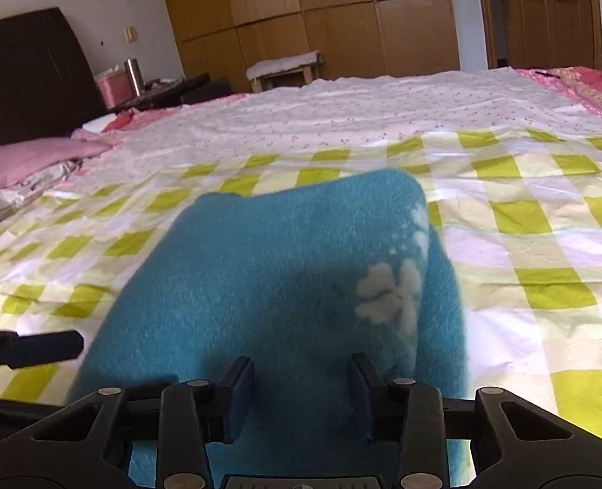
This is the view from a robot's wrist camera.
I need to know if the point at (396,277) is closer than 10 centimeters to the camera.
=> no
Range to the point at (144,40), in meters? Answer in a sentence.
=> The range from the camera to the point at (144,40) is 2.032 meters.
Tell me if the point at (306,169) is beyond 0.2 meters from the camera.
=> yes
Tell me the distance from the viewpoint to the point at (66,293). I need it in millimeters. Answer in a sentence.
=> The point at (66,293) appears at a camera distance of 403 millimeters.
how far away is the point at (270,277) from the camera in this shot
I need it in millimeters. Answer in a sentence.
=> The z-distance from the camera to the point at (270,277) is 224 millimeters.
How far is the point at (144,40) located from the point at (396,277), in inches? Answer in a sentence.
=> A straight line from the point at (144,40) to the point at (396,277) would be 94.3 inches long.
